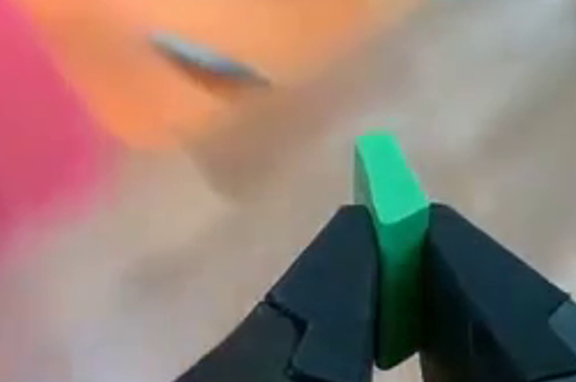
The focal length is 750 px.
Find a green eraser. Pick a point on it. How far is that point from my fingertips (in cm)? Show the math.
Where the fingertips would meet: pixel (402, 245), depth ≈ 11.0 cm
Green eraser: pixel (383, 192), depth ≈ 10.0 cm
Forward = object depth - fingertip depth = 10.0 - 11.0 = -1.0 cm
Right of the fingertips ≈ -0.3 cm
Down from the fingertips ≈ -0.9 cm
Distance = sqrt(forward^2 + right^2 + down^2) = sqrt((-1.0)^2 + (-0.3)^2 + (-0.9)^2) = 1.4 cm
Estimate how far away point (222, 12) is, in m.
0.328
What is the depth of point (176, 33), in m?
0.310
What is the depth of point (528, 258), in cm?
38.2
